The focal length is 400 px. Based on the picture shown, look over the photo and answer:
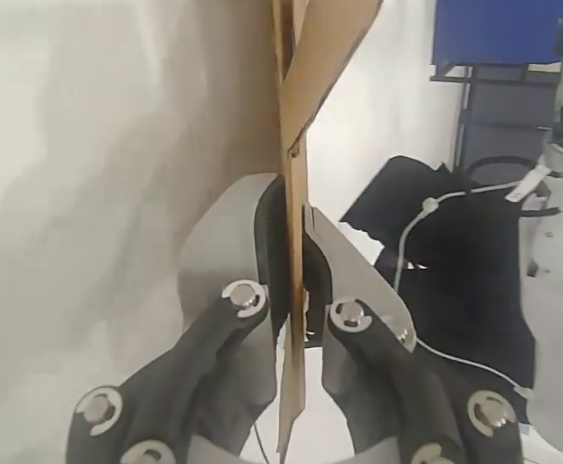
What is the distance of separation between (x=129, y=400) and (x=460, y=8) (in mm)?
526

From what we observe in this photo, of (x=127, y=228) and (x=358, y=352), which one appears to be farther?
(x=127, y=228)

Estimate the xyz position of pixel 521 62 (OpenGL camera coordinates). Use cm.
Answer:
(29.0, 20.5, -44.8)

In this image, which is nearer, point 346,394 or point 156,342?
point 346,394

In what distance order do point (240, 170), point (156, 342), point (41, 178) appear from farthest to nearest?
point (240, 170), point (156, 342), point (41, 178)

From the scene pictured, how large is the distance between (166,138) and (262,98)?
0.066 m

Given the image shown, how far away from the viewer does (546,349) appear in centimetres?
41.6

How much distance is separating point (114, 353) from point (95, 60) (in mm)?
106

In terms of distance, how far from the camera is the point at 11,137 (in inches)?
4.20

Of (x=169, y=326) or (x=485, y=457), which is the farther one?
(x=169, y=326)

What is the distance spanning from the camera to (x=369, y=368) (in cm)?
8.2

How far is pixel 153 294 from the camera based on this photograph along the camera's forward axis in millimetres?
165

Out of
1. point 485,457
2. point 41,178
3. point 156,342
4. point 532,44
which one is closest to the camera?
point 485,457

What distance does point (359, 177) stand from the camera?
349mm

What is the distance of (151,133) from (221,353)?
0.095 metres

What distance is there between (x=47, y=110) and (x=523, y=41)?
515mm

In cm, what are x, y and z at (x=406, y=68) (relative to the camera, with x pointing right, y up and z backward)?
(12.9, 16.9, -39.4)

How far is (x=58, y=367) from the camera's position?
0.442 ft

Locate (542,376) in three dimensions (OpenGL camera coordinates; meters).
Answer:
(0.299, -0.166, -0.437)

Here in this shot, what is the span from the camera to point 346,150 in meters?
0.311

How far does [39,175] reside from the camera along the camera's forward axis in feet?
0.379

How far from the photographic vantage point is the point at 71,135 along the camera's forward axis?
0.121m

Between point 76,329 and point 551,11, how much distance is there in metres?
0.546
